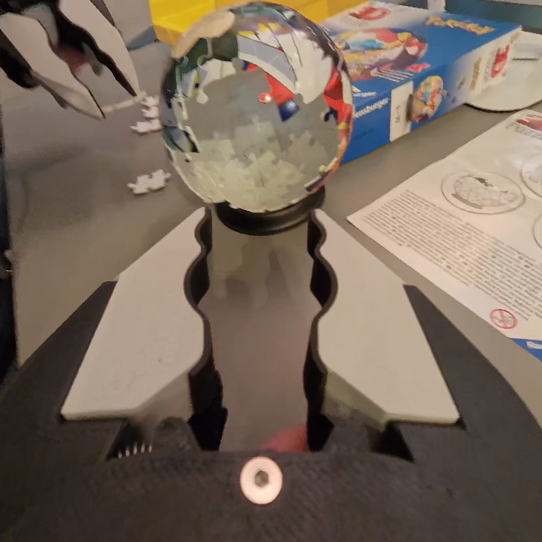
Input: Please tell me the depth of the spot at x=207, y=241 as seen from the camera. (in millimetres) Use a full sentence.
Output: From the viewpoint of this photo, the spot at x=207, y=241 is 128 millimetres away.
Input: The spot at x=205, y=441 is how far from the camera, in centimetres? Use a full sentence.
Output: Relative to the camera, the spot at x=205, y=441 sits at a depth of 17.0 centimetres.
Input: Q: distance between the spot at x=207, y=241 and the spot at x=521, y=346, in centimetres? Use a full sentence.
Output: A string stretched from the spot at x=207, y=241 to the spot at x=521, y=346 would measure 16.3 centimetres.
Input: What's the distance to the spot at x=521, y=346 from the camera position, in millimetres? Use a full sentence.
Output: From the lens, the spot at x=521, y=346 is about 177 millimetres away.
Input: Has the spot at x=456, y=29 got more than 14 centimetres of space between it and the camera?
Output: Yes
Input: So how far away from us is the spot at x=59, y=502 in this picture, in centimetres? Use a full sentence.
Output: Relative to the camera, the spot at x=59, y=502 sits at a depth of 4.9 centimetres.
